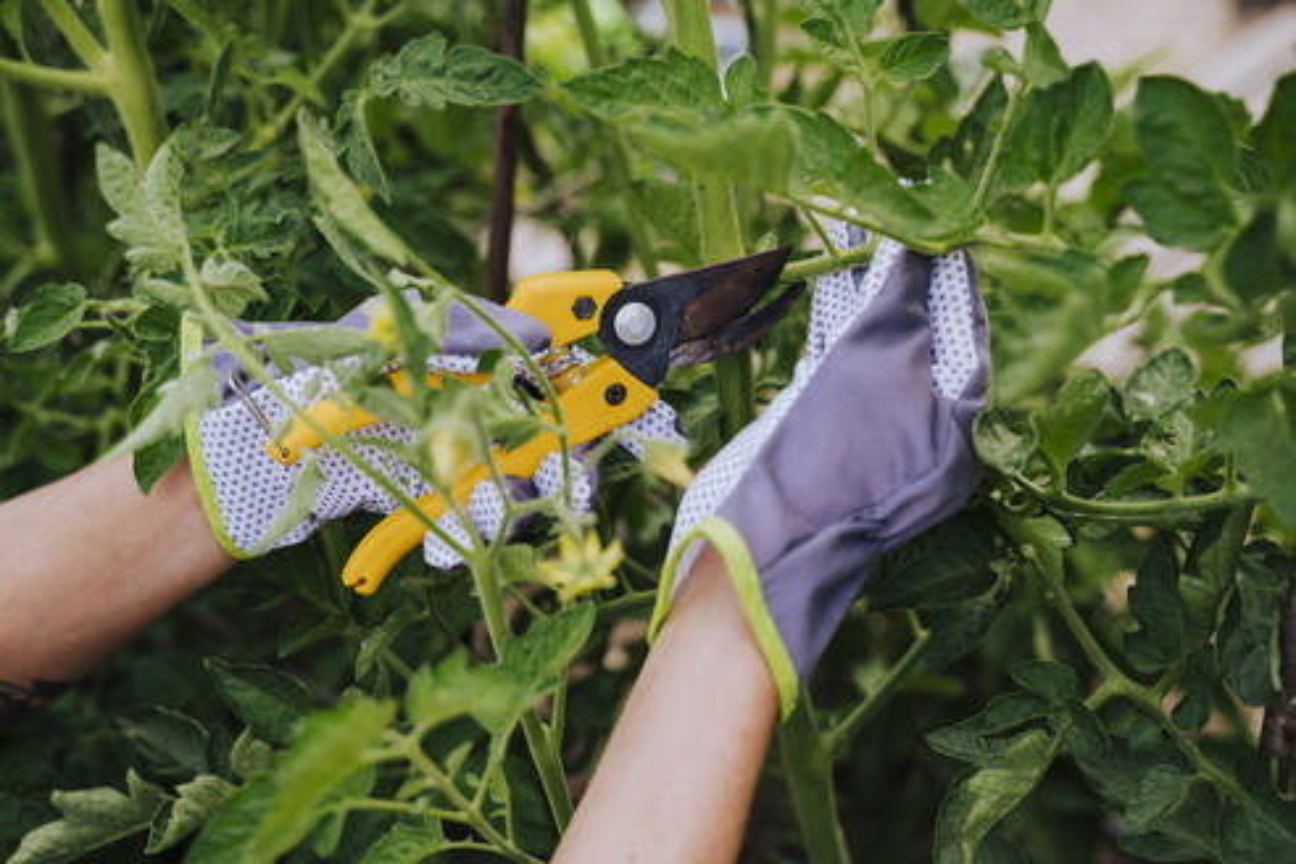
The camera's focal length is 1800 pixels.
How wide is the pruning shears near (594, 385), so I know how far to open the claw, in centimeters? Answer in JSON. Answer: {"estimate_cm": 6.4}
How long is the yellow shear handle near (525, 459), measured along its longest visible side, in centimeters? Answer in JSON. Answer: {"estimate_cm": 13.6}
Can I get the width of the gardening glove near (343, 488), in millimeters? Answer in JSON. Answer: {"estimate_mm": 100}
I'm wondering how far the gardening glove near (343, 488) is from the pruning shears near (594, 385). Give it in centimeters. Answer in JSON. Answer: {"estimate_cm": 10.6}
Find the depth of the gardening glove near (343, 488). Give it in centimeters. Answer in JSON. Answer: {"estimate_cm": 69.8}
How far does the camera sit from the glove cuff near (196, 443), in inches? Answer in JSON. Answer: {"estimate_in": 27.0}
